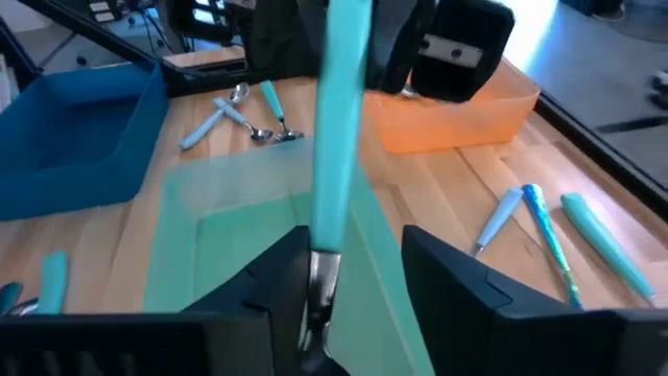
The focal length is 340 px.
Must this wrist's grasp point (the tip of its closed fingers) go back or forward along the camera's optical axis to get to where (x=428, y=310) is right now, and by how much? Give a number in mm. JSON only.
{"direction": "back", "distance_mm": 23}

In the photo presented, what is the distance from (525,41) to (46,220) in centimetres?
295.8

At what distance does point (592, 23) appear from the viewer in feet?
8.542

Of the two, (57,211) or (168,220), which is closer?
(168,220)

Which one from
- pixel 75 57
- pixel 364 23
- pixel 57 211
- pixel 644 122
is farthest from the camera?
pixel 75 57

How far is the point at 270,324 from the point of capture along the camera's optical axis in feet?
0.201

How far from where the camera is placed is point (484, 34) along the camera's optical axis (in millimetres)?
186

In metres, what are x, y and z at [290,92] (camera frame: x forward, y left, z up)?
(0.558, 0.069, 0.155)

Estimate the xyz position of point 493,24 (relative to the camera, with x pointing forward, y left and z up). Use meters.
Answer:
(0.182, -0.086, 0.088)

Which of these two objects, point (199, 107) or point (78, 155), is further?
point (199, 107)

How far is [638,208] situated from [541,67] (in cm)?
227.7

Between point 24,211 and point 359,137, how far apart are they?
0.402m

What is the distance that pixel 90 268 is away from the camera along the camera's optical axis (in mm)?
333

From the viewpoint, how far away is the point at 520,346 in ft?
0.170

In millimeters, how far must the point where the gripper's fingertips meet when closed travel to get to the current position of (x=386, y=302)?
198

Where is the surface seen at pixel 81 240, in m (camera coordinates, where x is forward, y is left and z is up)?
(0.361, 0.268, -0.057)

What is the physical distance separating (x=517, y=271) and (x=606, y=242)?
0.085 metres

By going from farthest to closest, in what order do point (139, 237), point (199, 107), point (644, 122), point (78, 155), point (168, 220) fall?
point (644, 122), point (199, 107), point (78, 155), point (139, 237), point (168, 220)

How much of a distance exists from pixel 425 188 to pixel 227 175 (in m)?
0.215

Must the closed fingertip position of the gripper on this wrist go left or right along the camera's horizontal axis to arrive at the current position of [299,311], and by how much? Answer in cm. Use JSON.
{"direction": "left", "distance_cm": 1.9}

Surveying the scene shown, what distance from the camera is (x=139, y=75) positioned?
52.8 centimetres

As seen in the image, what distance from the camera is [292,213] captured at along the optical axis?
0.367m

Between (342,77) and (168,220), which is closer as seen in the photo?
(342,77)

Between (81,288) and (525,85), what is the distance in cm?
52.1

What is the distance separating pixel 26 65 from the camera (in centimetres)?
49.8

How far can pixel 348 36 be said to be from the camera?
8.7 centimetres

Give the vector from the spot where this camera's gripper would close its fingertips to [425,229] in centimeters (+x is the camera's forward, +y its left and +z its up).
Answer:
(23.1, -8.2, -2.3)
